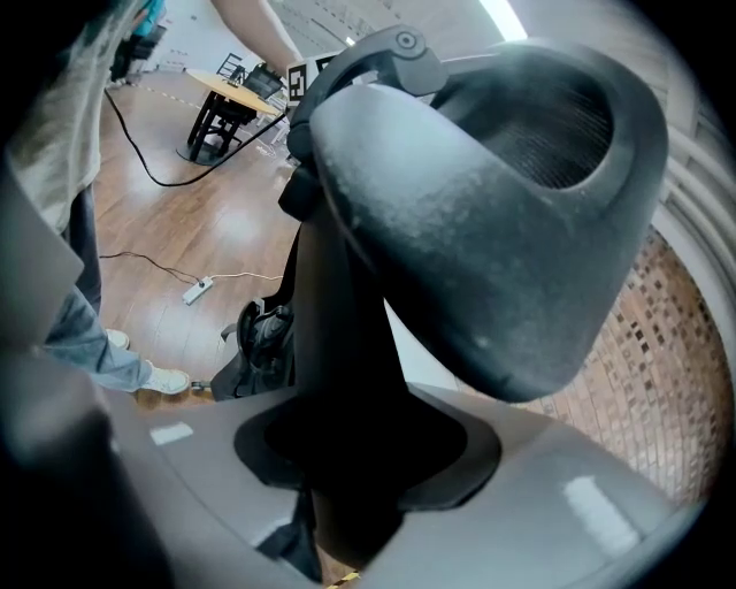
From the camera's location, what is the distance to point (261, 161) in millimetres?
1881

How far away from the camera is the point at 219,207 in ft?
3.593

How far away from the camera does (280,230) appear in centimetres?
157.8

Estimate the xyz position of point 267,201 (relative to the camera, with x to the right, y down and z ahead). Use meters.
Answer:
(-1.124, -1.009, 1.619)

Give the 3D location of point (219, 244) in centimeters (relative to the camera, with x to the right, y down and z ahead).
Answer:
(-108.5, -35.5, 99.7)

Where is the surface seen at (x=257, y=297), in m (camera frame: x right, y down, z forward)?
(-0.781, 0.026, 1.082)

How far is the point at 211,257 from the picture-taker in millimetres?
915

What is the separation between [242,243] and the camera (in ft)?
3.820

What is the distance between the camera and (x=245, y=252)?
3.802 feet

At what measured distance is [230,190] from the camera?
1261 millimetres

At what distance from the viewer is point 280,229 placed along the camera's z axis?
1588 millimetres

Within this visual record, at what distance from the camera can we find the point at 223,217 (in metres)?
1.103

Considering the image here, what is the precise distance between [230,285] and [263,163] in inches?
83.28
